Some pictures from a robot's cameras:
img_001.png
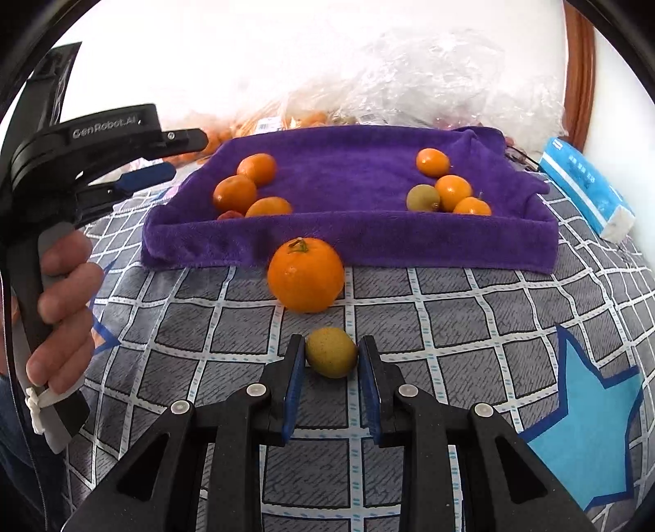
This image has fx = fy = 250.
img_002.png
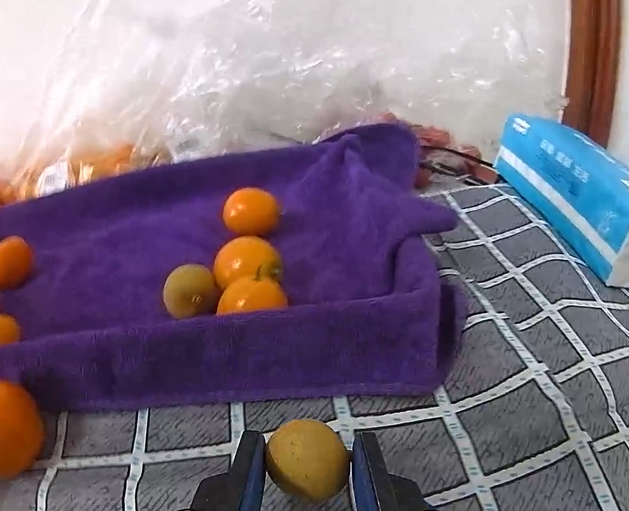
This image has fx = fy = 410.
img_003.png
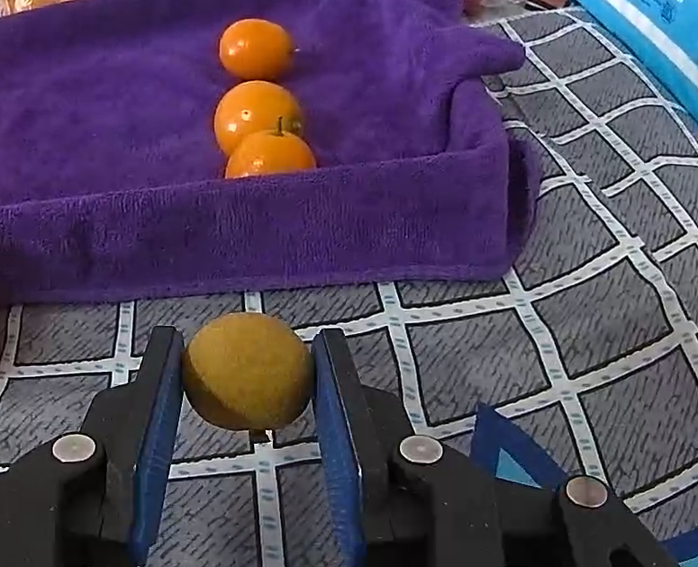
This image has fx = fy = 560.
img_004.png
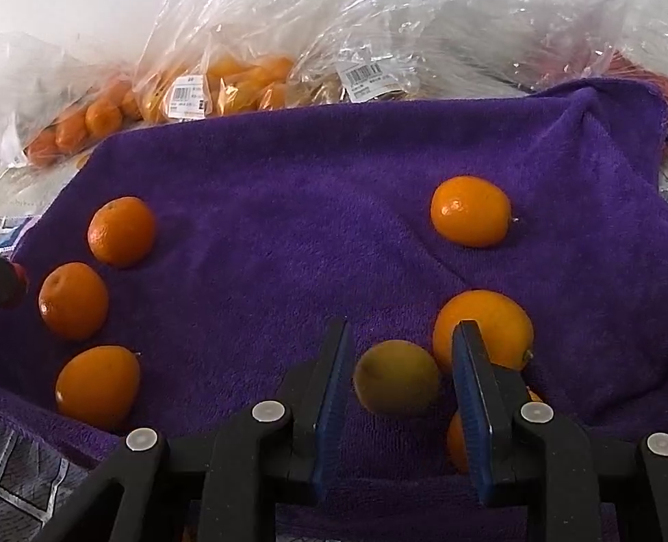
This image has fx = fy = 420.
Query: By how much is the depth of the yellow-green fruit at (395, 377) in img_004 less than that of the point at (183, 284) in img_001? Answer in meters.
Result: 0.039 m
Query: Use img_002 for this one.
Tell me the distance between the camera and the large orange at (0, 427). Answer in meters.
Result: 0.116 m
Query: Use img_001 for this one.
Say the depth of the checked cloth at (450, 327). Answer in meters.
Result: 0.132 m
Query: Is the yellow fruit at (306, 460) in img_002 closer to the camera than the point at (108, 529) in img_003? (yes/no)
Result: no
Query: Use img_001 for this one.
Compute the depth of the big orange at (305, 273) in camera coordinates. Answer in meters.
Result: 0.127 m
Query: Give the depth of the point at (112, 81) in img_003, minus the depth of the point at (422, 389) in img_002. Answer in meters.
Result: 0.113 m
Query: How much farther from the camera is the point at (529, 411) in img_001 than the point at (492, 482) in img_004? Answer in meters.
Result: 0.026 m
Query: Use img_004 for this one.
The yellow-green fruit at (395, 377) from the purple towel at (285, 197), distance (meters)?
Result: 0.140 m
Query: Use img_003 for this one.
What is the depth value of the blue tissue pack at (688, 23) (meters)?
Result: 0.212 m
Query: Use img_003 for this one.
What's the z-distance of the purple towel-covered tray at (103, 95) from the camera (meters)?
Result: 0.257 m
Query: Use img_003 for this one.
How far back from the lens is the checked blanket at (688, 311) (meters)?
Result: 0.148 m
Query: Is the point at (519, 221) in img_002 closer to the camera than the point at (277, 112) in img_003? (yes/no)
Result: no
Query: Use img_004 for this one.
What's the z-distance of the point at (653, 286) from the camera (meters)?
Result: 0.125 m
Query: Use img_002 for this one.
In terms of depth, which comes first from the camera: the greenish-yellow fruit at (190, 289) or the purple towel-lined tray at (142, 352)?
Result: the purple towel-lined tray
